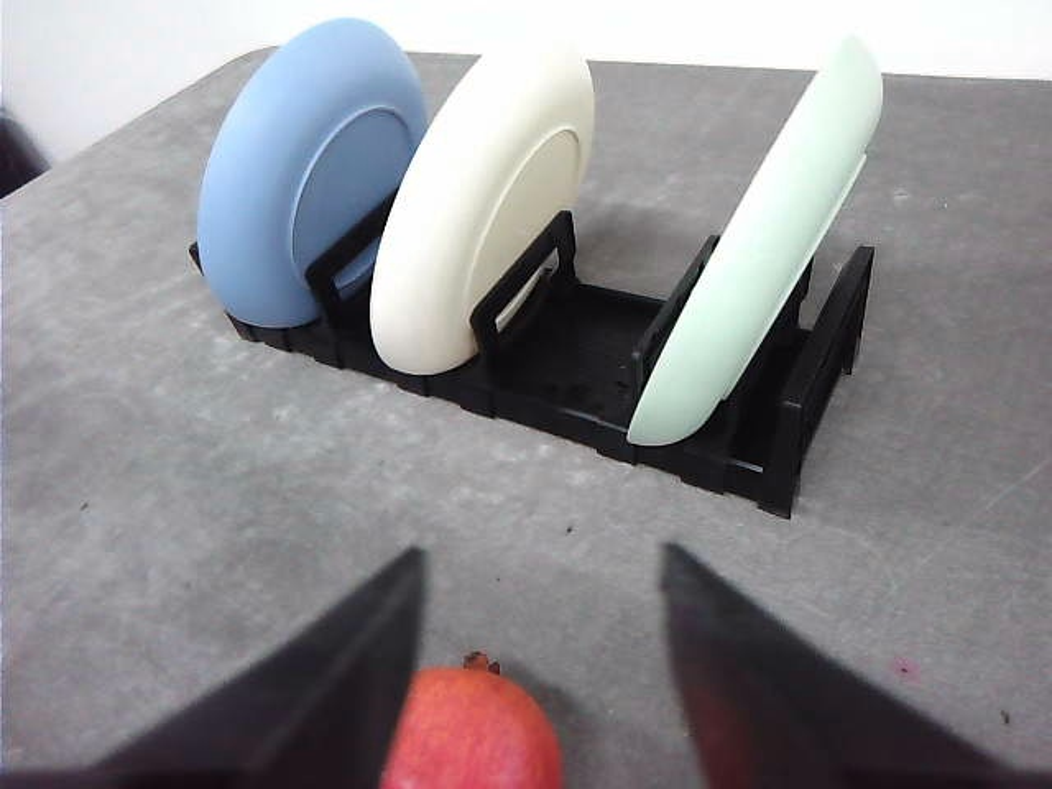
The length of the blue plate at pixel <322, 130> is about 182 millimeters.
